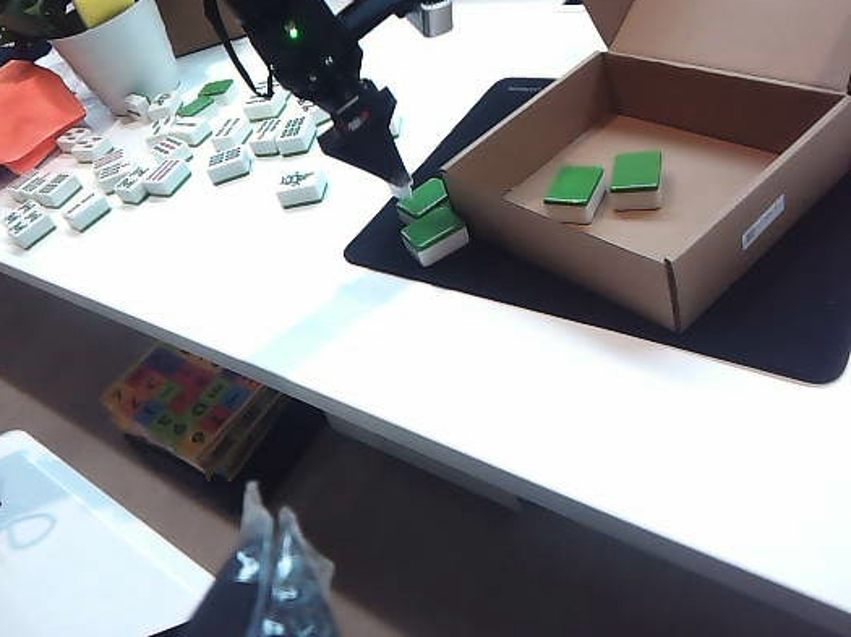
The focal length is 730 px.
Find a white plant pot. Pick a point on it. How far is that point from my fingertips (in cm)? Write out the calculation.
Where the fingertips would meet: pixel (272, 532), depth ≈ 9.6 cm
White plant pot: pixel (122, 57), depth ≈ 103.2 cm
Ahead = object depth − fingertip depth = 103.2 − 9.6 = 93.6 cm
Right of the fingertips ≈ -29.7 cm
Down from the fingertips ≈ -30.0 cm
Straight-line distance = √(ahead² + right² + down²) = √(93.6² + (-29.7)² + (-30.0)²) = 102.7 cm
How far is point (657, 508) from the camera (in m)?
0.380
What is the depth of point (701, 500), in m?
0.376
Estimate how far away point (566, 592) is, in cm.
110.5
